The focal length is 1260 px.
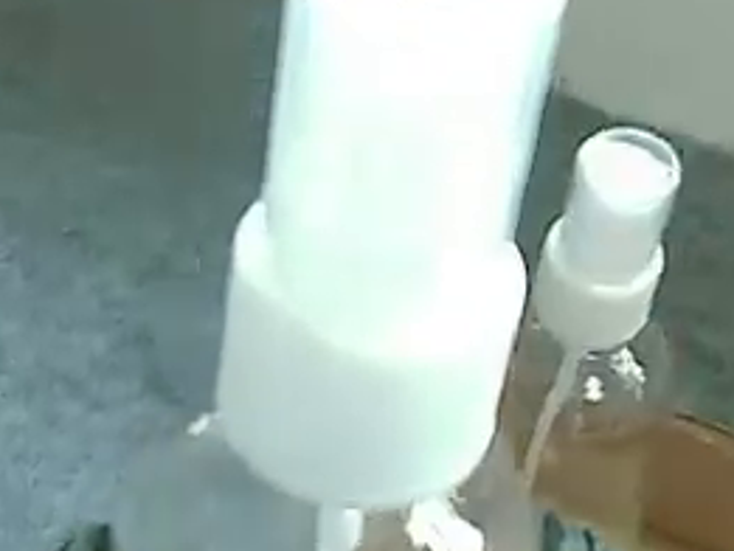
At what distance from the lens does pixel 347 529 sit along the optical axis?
10.6 cm

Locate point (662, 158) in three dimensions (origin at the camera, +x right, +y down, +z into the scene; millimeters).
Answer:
(51, -20, 220)

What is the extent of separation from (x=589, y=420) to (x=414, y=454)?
164 mm

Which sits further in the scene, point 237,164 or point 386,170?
point 237,164

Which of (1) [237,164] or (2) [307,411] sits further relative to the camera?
(1) [237,164]

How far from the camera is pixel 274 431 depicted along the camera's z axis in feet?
0.34

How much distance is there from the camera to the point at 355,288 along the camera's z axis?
92 millimetres

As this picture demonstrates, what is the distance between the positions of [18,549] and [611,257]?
18.9cm

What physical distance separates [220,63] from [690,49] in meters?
0.18

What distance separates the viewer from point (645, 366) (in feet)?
0.84

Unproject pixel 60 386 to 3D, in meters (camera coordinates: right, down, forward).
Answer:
(-0.091, 0.033, 0.376)

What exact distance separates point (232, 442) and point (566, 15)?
0.38m

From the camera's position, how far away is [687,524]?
32.6 cm

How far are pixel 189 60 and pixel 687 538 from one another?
0.27 metres

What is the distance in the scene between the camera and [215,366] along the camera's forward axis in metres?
0.38

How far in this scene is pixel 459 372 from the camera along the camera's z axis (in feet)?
0.32

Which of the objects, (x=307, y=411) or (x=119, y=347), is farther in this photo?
(x=119, y=347)

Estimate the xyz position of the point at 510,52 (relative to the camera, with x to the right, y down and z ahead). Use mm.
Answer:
(9, -14, 82)

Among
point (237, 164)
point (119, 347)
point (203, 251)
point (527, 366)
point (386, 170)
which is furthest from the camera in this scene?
point (237, 164)

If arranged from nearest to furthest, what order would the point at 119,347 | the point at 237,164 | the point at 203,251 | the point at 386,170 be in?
the point at 386,170 < the point at 119,347 < the point at 203,251 < the point at 237,164

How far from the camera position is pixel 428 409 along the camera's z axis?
98 millimetres

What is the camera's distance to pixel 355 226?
8.9 cm
